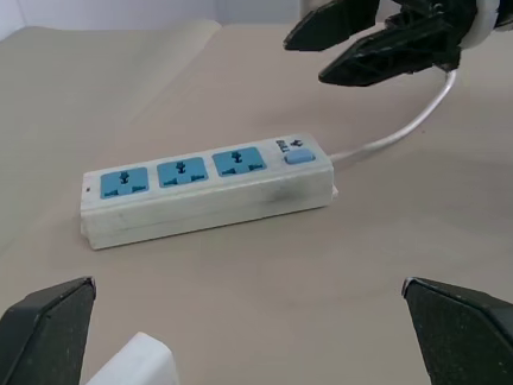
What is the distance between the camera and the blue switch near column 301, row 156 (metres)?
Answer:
0.323 metres
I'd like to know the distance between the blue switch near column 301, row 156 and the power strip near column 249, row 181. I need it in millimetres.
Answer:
41 millimetres
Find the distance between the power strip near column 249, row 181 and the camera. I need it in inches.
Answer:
12.5 inches
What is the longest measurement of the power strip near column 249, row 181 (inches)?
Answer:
6.9 inches
